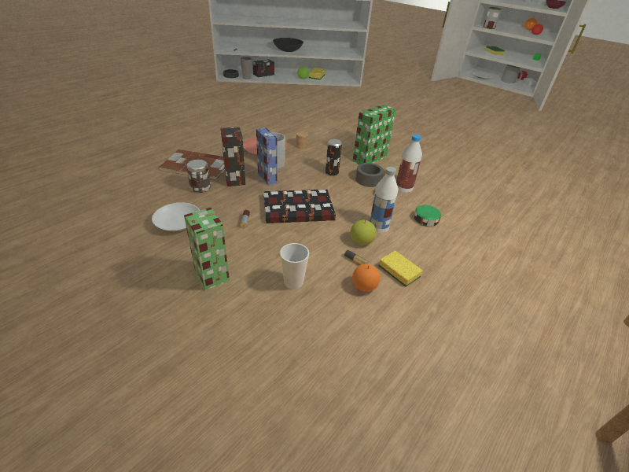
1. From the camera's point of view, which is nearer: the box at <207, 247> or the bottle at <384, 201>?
The nearer one is the box.
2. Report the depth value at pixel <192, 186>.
That's 1314mm.
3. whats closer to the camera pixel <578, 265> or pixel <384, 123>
It's pixel <578, 265>.
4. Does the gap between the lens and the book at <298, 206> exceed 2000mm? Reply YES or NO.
NO
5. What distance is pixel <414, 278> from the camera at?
1045mm.
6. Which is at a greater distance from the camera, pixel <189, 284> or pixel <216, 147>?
That's pixel <216, 147>.
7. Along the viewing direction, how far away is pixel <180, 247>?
The camera is 1107mm from pixel <180, 247>.
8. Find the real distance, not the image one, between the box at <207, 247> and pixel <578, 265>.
They're about 1088mm apart.
